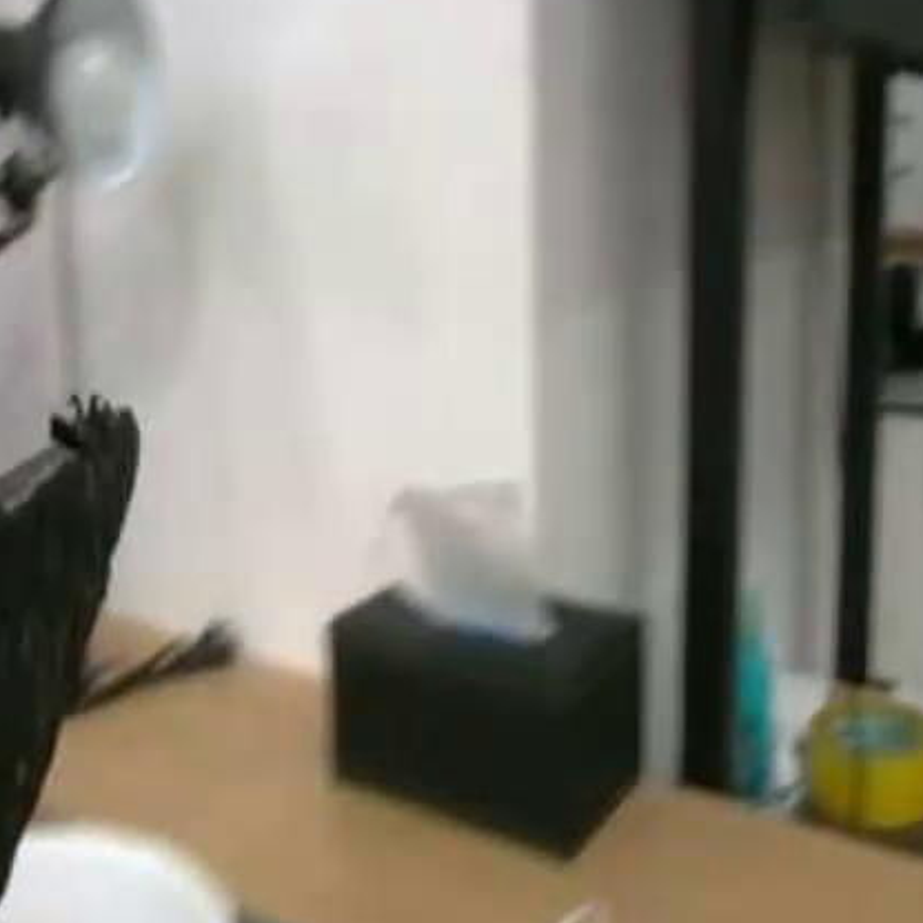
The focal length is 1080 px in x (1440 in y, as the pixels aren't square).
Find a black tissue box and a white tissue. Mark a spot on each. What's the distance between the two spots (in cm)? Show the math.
Black tissue box: at (504, 733), depth ~ 71.2 cm
White tissue: at (467, 566), depth ~ 74.4 cm
Offset across the image ~ 8.4 cm
Depth offset = 74.4 - 71.2 = 3.2 cm
Distance = sqrt(offset across the image**2 + depth offset**2) = sqrt(8.4**2 + 3.2**2) = 9.0 cm
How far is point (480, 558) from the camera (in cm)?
73.6
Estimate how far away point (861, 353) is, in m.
1.340
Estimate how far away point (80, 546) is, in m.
0.111
